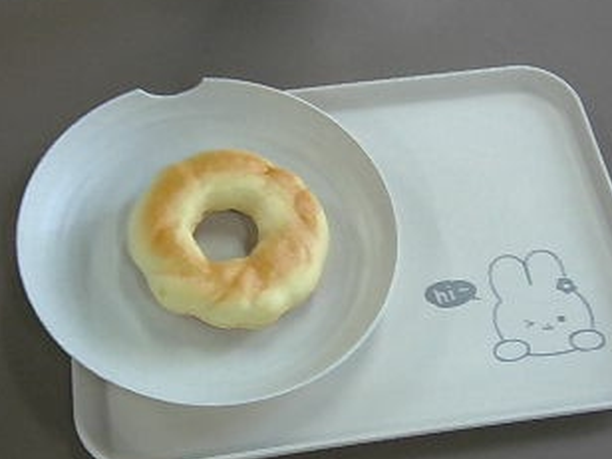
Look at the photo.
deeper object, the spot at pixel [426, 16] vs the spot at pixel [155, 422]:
The spot at pixel [426, 16].
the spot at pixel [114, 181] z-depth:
0.520 meters.
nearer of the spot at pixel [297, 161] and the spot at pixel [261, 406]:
The spot at pixel [261, 406].
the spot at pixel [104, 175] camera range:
0.520 meters.
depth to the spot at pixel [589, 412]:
0.467 meters.
